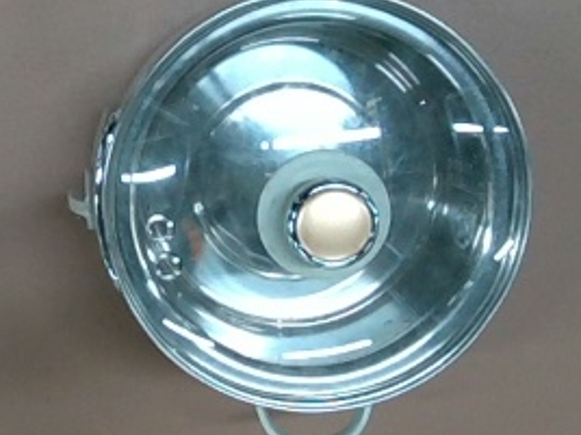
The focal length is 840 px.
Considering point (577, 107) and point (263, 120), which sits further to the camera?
point (577, 107)

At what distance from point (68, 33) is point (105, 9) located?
31mm

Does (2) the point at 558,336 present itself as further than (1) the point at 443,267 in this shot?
Yes

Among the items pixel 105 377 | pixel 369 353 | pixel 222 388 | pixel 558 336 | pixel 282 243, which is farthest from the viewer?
pixel 558 336

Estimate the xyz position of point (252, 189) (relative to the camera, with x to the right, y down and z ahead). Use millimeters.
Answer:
(-26, -19, 556)

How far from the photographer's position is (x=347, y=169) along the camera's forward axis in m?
0.44

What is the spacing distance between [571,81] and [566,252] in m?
0.12

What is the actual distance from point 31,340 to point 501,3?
412mm

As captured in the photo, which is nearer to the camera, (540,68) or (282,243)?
(282,243)

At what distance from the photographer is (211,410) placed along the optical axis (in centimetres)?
62.6

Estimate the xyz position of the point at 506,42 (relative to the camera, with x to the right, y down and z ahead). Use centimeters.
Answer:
(14.9, -12.3, 60.9)

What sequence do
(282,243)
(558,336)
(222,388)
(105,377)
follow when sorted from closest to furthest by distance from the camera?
(282,243) → (222,388) → (105,377) → (558,336)

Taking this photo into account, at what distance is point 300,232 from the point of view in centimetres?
42.6

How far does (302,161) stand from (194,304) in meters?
0.13

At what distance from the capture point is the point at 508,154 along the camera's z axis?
49.5 centimetres

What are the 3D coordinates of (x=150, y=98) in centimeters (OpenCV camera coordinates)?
(-7.8, -6.6, 46.0)

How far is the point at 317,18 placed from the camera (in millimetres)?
472

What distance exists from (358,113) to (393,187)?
54mm

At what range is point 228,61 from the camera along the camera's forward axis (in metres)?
0.54

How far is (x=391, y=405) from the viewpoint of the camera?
2.111ft

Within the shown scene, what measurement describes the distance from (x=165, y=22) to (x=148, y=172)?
12.8cm

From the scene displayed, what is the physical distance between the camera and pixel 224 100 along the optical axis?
0.55 m

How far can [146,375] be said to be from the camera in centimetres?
61.4
